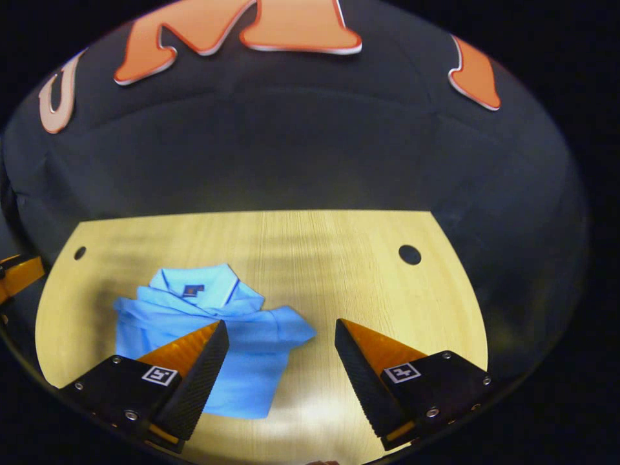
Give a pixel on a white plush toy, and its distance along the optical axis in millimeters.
white plush toy not found
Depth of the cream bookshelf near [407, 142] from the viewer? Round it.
no cream bookshelf visible
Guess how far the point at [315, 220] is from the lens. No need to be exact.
473 mm
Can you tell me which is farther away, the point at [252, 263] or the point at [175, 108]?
the point at [252, 263]
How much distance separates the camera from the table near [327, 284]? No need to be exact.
347 mm
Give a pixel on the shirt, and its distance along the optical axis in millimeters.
[166, 316], 241 mm
